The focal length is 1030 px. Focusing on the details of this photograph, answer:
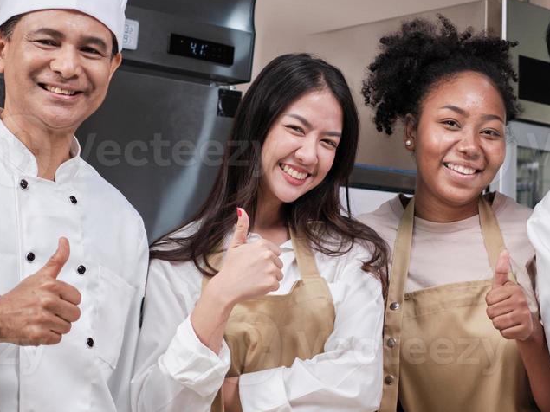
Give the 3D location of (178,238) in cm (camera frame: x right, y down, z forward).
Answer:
(-18, 6, 191)

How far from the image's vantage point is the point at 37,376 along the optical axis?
5.32ft

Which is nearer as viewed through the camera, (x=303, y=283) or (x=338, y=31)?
(x=303, y=283)

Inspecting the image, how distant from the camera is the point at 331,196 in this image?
2.02 m

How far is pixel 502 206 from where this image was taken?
218 cm

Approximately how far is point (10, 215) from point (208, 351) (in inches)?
15.5

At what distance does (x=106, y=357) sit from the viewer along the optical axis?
1.70 m

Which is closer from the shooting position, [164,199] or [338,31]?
[164,199]

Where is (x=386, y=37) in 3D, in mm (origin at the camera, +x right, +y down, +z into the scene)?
(263, -396, 2398)

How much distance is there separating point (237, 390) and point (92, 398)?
0.24 m

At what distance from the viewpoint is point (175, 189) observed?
8.19 ft

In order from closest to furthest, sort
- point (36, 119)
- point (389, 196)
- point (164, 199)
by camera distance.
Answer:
point (36, 119), point (164, 199), point (389, 196)

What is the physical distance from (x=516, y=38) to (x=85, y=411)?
2171 millimetres

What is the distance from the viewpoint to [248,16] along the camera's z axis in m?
2.65

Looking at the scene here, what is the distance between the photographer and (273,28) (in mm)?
4047

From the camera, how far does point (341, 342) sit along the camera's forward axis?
1.77 m

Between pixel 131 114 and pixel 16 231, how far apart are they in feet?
2.57

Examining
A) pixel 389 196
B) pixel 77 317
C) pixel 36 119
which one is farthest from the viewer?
pixel 389 196

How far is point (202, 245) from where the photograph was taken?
1871 millimetres

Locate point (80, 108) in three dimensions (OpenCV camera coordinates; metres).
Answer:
(-0.32, -0.16, 1.71)

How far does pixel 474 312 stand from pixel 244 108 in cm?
60

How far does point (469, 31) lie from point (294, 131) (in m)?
0.62
